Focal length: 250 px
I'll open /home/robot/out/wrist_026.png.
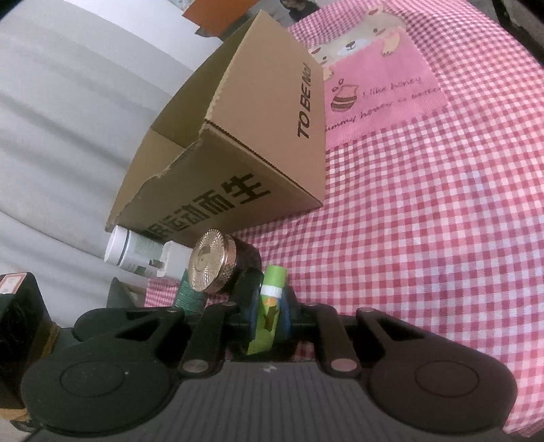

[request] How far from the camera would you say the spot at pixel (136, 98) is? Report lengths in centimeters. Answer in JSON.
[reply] {"answer_cm": 111.1}
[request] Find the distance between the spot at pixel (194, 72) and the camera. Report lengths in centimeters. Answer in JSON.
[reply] {"answer_cm": 29.3}
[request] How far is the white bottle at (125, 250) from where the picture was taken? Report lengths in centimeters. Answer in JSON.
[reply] {"answer_cm": 26.6}
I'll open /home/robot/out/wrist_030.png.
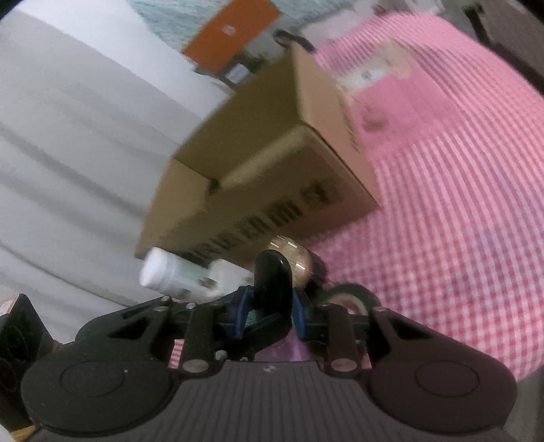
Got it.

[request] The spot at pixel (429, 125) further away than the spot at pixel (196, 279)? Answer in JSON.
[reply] {"answer": false}
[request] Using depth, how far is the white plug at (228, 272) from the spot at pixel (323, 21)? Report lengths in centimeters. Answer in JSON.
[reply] {"answer_cm": 167.1}
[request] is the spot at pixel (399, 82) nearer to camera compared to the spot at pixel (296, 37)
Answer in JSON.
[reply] {"answer": true}
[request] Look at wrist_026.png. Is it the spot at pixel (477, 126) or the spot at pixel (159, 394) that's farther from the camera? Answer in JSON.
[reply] {"answer": "spot at pixel (477, 126)"}
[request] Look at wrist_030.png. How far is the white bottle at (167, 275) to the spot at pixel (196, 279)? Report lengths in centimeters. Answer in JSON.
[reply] {"answer_cm": 3.7}
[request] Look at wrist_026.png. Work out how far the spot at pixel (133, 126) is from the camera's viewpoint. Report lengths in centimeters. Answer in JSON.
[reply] {"answer_cm": 110.9}
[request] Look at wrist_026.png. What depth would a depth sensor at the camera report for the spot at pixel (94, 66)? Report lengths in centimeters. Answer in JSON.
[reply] {"answer_cm": 90.8}
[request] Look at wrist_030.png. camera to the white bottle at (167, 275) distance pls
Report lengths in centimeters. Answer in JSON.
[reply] {"answer_cm": 26.9}
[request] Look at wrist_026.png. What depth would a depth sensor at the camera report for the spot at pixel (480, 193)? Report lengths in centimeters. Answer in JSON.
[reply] {"answer_cm": 10.8}
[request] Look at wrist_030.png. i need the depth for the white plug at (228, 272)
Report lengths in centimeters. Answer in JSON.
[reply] {"answer_cm": 27.1}
